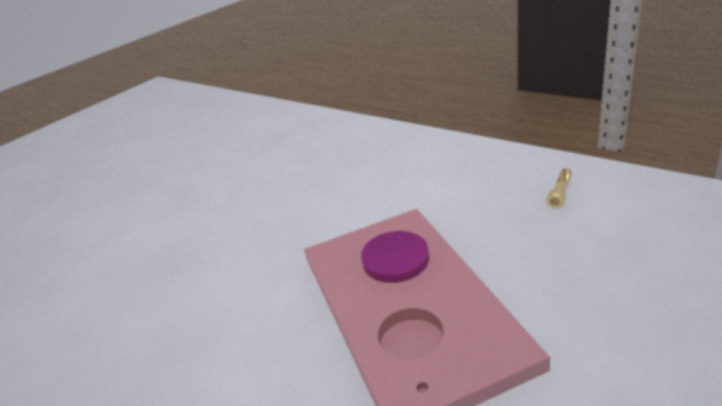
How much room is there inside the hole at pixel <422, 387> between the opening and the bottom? 0.5 centimetres
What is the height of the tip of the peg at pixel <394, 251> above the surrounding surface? 0.7 centimetres
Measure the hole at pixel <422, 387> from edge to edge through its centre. 0.6 centimetres
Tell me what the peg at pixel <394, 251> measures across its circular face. 4.2 centimetres
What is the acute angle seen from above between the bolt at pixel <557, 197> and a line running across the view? 61 degrees
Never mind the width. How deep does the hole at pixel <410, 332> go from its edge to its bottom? 0.9 centimetres
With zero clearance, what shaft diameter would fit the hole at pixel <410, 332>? 3.5 centimetres
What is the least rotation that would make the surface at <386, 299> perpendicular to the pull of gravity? 0 degrees
